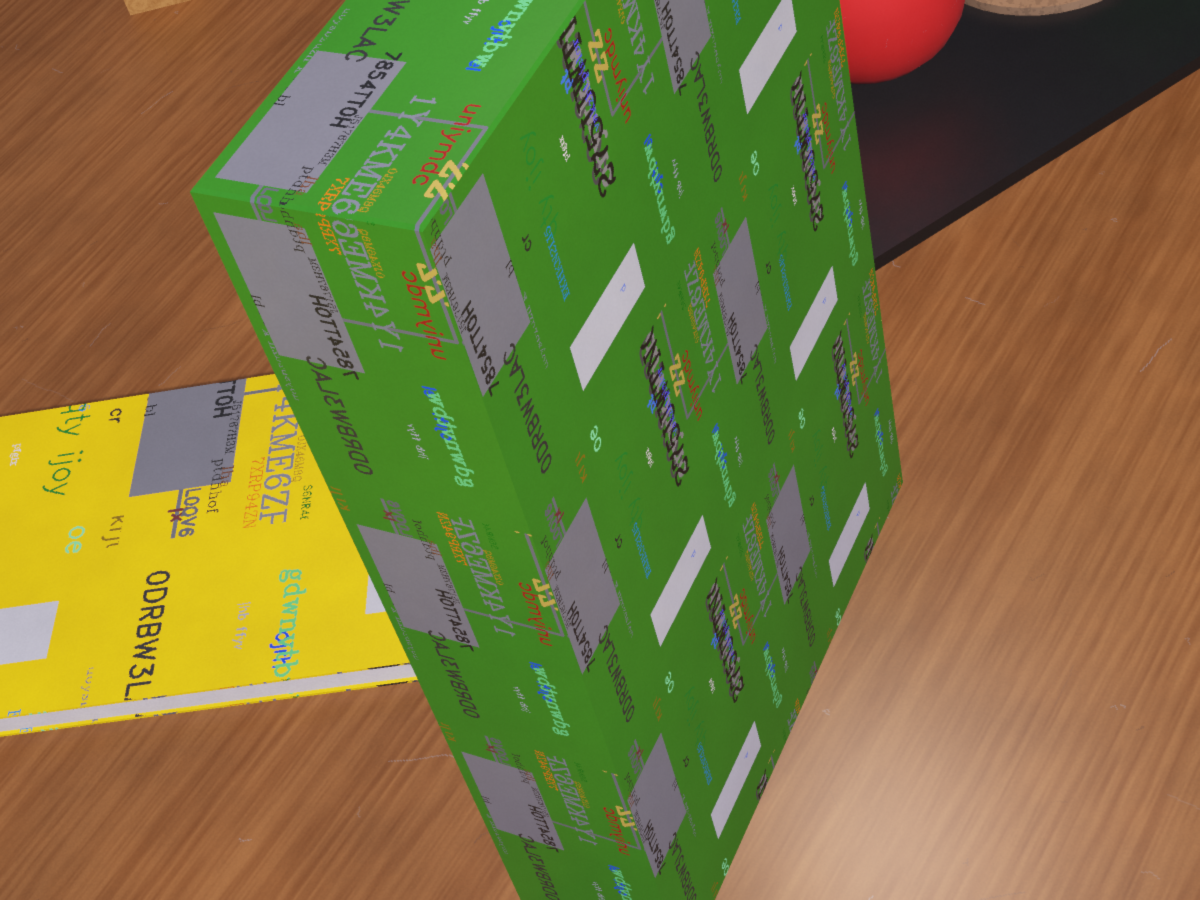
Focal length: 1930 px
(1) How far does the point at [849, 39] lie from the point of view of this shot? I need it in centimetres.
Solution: 76.8 cm.
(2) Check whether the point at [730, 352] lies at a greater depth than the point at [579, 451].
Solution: Yes.
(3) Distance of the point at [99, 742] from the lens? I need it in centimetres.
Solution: 66.8 cm.
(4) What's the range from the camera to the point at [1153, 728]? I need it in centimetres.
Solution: 58.9 cm.
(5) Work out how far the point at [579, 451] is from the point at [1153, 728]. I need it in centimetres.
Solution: 24.8 cm.
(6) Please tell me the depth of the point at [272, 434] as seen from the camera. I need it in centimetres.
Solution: 73.7 cm.
